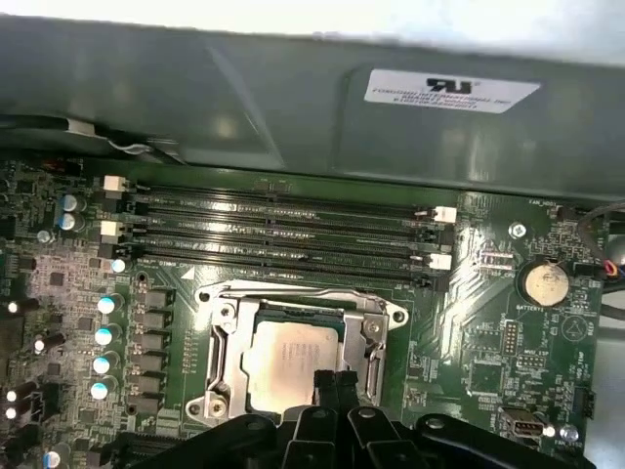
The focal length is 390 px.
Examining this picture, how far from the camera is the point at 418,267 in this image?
0.18 metres

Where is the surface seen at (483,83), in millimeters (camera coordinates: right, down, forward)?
(31, -28, 69)

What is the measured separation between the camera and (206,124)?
121mm

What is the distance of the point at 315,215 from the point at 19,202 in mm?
148

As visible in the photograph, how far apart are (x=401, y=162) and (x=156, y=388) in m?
0.15

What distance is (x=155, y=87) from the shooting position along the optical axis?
0.09 meters

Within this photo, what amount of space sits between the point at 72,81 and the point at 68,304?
0.443ft

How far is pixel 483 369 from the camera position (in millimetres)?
186

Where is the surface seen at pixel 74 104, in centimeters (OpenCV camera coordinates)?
(-7.1, -4.1, 11.6)

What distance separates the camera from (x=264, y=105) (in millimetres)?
93

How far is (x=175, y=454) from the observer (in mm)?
90

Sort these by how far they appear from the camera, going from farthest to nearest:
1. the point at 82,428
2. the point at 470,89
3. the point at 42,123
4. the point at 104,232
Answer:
the point at 82,428 > the point at 104,232 > the point at 42,123 > the point at 470,89

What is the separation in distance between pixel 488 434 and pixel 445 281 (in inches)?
3.23

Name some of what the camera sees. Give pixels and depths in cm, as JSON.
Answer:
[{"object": "small square silver-grey cpu", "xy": [290, 360], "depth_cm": 18.0}]

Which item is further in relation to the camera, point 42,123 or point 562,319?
point 562,319

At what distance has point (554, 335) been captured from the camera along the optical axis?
0.18 metres

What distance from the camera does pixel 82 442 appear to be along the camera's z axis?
19.1cm
